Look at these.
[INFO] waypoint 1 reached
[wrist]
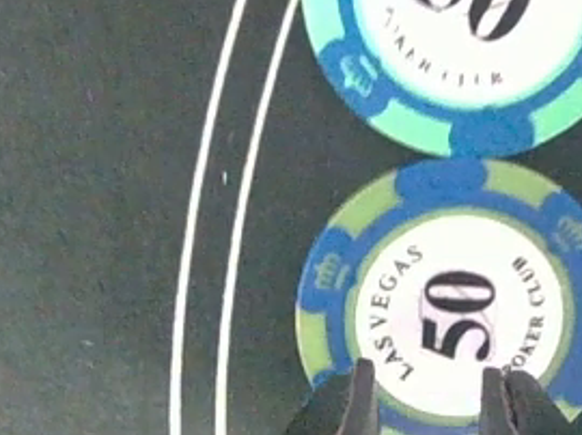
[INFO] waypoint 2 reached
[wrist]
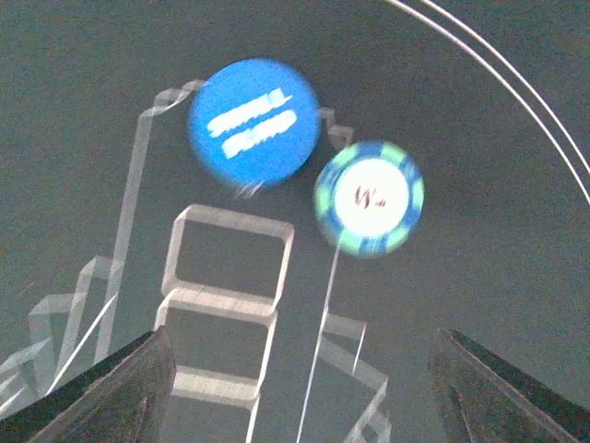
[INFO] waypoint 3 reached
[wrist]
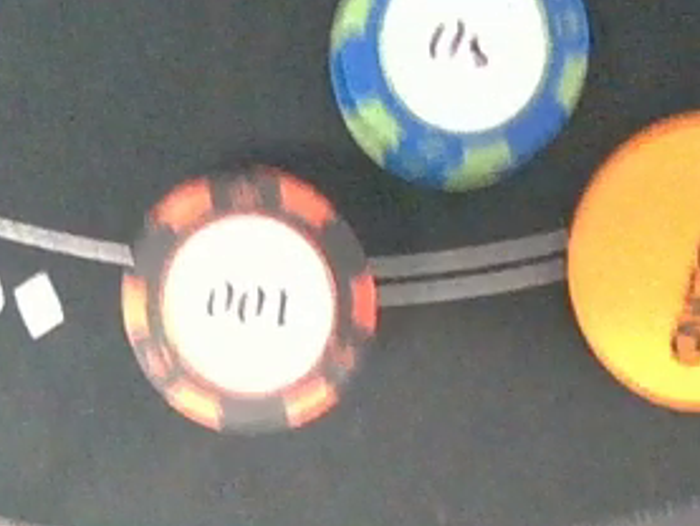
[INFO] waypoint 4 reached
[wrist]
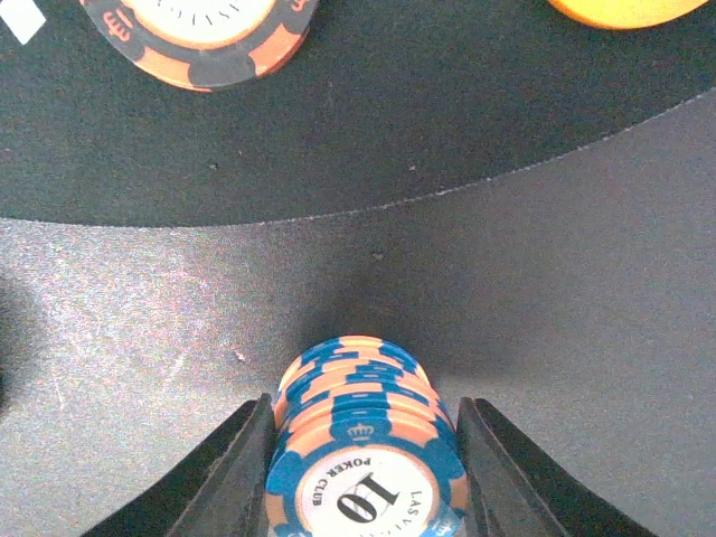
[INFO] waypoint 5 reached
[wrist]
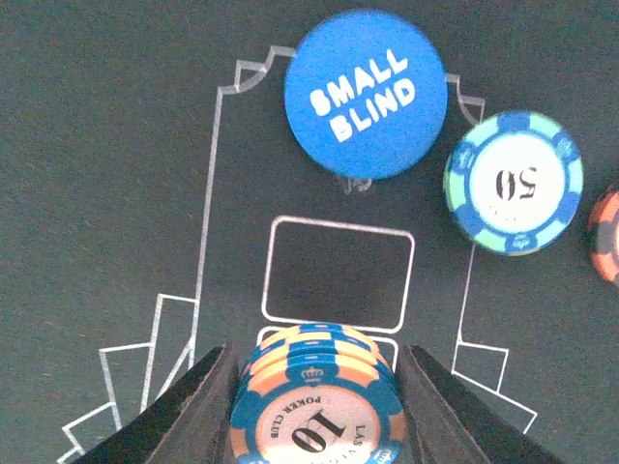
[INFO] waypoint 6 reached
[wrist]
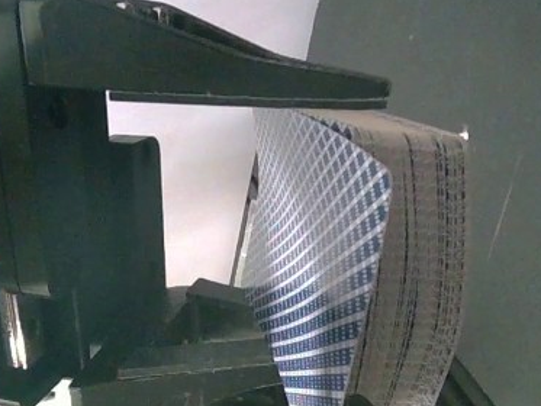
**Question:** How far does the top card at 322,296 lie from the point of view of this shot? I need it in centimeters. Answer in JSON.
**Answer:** {"answer_cm": 11}

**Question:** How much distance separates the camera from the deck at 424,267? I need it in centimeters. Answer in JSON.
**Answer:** {"answer_cm": 10}

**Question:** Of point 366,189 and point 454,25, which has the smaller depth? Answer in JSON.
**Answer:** {"answer": "point 366,189"}

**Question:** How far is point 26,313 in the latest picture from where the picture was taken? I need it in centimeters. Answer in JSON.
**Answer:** {"answer_cm": 14}

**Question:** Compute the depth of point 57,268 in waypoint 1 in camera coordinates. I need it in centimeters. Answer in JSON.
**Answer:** {"answer_cm": 11}

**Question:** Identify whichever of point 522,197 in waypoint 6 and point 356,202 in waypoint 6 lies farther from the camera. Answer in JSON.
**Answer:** {"answer": "point 522,197 in waypoint 6"}

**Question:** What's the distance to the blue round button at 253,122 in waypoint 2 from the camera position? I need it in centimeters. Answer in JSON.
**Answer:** {"answer_cm": 14}

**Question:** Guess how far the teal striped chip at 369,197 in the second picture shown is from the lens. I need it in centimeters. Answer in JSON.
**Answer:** {"answer_cm": 14}

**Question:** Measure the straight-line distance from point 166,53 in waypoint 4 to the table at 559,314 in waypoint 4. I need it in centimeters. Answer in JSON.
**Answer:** {"answer_cm": 10}

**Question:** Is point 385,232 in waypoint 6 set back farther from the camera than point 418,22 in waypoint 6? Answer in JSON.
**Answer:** {"answer": false}

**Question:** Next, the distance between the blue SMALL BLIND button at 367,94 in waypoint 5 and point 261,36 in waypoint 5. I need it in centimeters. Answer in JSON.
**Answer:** {"answer_cm": 4}

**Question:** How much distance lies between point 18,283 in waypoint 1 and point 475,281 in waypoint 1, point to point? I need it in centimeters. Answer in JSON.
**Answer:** {"answer_cm": 6}

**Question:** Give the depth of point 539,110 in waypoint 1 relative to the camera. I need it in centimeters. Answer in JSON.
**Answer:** {"answer_cm": 10}

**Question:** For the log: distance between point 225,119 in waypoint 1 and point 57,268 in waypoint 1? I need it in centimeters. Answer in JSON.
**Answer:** {"answer_cm": 3}

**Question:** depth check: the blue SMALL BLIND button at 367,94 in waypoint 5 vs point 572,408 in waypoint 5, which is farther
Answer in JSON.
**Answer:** {"answer": "point 572,408 in waypoint 5"}

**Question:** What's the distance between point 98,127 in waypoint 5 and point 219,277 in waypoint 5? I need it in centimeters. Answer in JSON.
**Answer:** {"answer_cm": 6}

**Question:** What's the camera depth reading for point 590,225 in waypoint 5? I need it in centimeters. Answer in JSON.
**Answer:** {"answer_cm": 12}

